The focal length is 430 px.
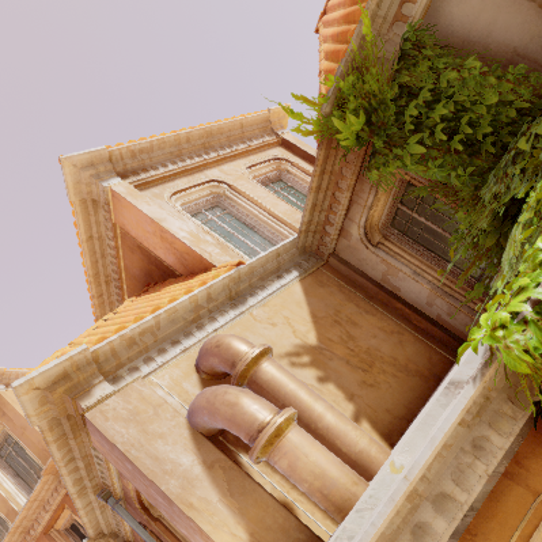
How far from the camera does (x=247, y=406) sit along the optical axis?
478 cm

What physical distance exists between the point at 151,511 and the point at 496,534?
612 centimetres

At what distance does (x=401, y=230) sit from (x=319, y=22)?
4785 millimetres

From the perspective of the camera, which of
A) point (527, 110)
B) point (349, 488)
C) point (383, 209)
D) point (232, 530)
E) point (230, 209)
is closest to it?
point (349, 488)

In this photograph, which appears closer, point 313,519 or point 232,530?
point 232,530

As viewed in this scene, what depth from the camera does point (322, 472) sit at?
4.26m

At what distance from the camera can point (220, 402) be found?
16.3 ft

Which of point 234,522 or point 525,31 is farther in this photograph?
point 525,31

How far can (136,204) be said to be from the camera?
29.2ft

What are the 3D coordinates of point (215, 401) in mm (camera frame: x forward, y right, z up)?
(5013, -628, -1527)

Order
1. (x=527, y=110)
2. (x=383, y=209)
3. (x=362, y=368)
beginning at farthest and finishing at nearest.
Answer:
(x=383, y=209), (x=362, y=368), (x=527, y=110)

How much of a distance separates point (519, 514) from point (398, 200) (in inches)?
236

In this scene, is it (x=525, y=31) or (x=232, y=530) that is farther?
(x=525, y=31)

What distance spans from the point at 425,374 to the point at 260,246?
4539 mm

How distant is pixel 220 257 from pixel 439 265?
3956 mm

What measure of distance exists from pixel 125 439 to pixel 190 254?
12.4 ft

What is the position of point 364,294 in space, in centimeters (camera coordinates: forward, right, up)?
(836, 186, -47)

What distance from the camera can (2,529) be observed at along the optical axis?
47.2 ft

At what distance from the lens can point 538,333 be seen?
249 centimetres

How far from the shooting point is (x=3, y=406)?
47.6ft

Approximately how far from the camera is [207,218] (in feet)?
33.5

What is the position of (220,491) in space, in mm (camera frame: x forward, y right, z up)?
(4960, -590, -2611)

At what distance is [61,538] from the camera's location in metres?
13.2
